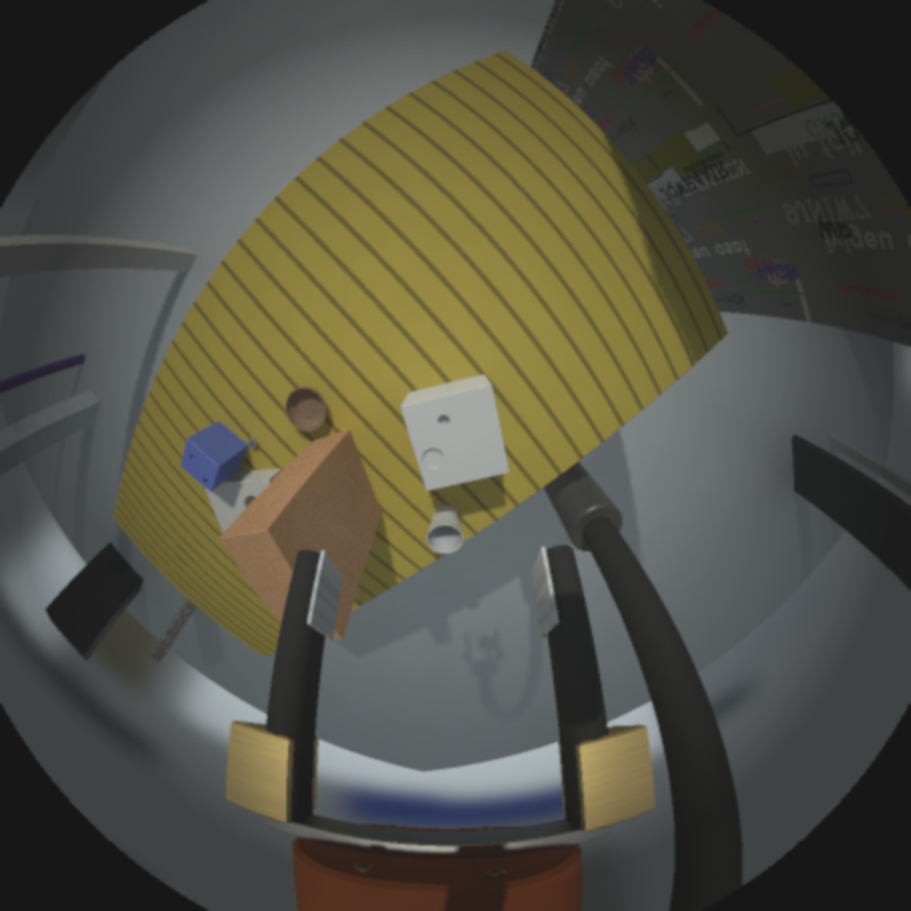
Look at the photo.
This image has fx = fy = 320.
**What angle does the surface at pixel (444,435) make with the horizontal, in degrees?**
0 deg.

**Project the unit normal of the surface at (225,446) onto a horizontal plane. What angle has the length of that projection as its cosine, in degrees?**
0 deg.

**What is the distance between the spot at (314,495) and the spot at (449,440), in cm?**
14.8 cm.

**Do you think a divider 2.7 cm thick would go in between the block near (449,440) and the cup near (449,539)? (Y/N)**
Y.

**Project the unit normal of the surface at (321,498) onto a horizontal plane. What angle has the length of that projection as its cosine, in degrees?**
0 deg.

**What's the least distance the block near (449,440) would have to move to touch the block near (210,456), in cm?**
25.6 cm.

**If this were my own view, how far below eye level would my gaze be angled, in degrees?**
67 deg.

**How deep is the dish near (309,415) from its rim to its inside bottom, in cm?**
1.5 cm.

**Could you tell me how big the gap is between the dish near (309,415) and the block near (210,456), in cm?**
9.7 cm.

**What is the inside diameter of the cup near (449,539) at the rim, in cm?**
4.5 cm.

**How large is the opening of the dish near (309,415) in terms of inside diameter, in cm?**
5.4 cm.

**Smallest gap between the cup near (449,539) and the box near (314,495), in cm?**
6.8 cm.

